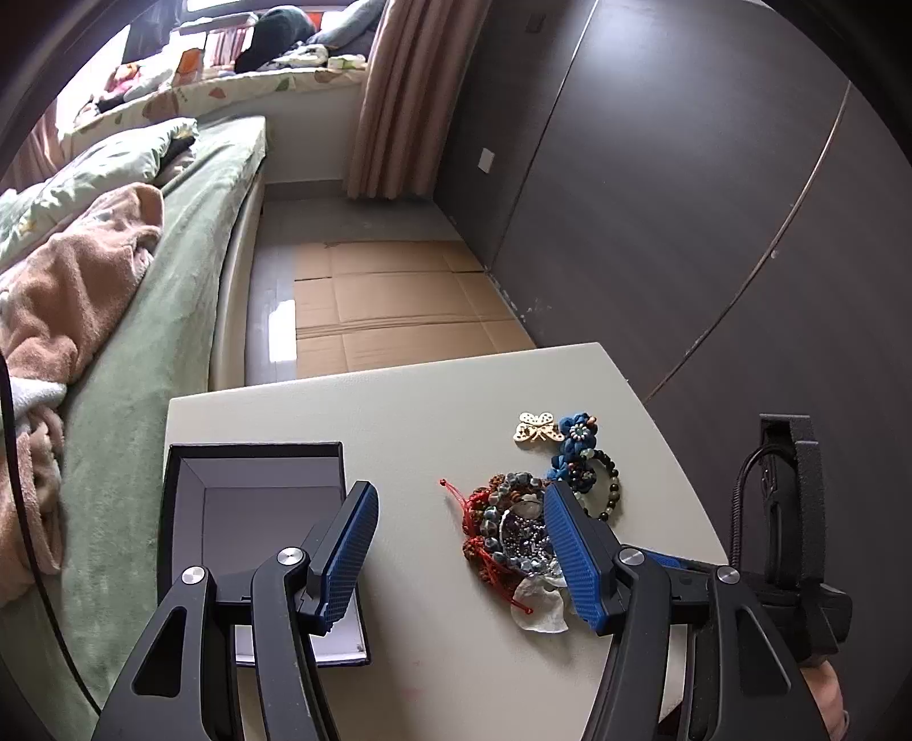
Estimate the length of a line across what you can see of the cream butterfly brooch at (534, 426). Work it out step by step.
Physical size ~ 3.4 cm
Opposite edges: (516, 427), (557, 426)
Size in the image = sqrt((557 - 516)**2 + (427 - 426)**2) = 41 px
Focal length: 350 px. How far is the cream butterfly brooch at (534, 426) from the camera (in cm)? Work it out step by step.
Distance = focal length * physical size / size in the image = 350 * 3.4 / 41 = 29.0 cm
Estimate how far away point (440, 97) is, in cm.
104.9
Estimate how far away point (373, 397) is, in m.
0.268
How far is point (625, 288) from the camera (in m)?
0.704
